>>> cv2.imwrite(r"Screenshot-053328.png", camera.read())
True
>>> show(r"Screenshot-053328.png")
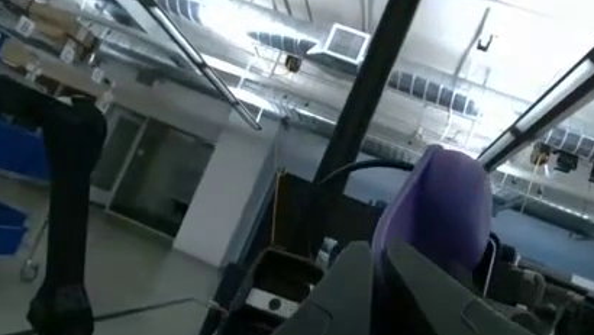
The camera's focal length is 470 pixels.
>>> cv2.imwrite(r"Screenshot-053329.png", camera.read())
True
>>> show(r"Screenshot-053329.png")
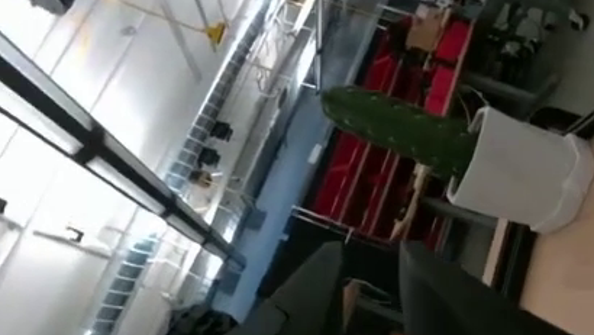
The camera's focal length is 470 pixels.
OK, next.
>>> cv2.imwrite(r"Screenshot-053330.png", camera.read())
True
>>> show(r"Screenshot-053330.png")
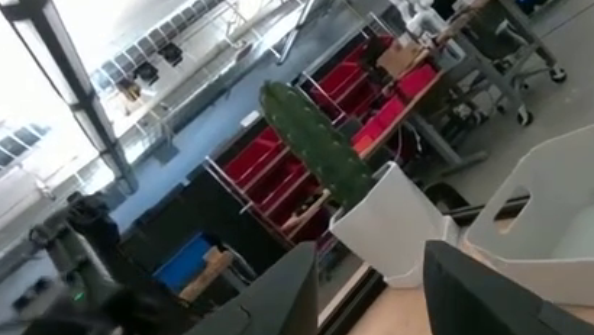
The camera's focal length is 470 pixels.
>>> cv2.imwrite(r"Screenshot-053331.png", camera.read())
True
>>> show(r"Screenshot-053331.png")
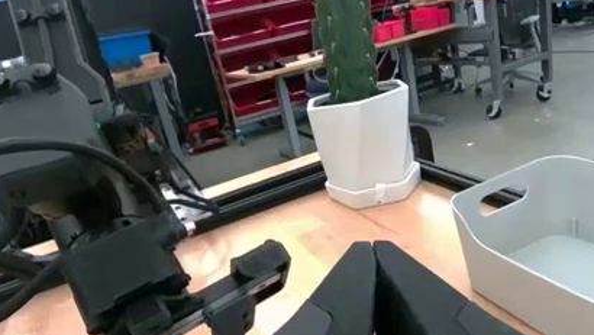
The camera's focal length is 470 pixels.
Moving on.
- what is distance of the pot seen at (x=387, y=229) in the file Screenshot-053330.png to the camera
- It's roughly 60 cm from the lens.
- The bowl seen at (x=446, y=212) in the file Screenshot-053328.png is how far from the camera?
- Estimated at 12 cm.
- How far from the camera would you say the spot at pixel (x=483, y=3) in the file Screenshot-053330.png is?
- Roughly 356 cm from the viewpoint.
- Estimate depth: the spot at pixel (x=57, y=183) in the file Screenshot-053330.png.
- Roughly 403 cm from the viewpoint.
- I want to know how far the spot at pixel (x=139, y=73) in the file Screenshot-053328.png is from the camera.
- The depth is 512 cm.
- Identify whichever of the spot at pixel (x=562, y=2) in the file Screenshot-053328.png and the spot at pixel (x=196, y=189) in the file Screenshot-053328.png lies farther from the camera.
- That's the spot at pixel (x=196, y=189) in the file Screenshot-053328.png.
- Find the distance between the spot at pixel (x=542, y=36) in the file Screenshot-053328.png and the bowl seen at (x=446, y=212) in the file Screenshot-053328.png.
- Somewhere around 317 cm.
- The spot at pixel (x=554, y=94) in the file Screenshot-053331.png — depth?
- Estimated at 371 cm.
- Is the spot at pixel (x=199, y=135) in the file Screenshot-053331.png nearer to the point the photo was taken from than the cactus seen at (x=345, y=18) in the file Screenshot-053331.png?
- No
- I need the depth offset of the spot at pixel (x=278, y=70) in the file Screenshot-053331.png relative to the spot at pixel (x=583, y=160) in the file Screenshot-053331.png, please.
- It's 293 cm farther away.
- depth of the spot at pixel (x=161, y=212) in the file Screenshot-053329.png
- Close to 293 cm.
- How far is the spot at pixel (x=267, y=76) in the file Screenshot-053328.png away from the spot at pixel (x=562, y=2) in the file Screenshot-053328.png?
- Estimated: 267 cm.
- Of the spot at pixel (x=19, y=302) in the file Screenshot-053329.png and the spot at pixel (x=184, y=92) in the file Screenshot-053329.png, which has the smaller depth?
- Should be the spot at pixel (x=19, y=302) in the file Screenshot-053329.png.
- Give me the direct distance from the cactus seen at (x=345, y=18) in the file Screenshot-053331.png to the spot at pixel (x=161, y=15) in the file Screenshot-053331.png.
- It's about 355 cm.
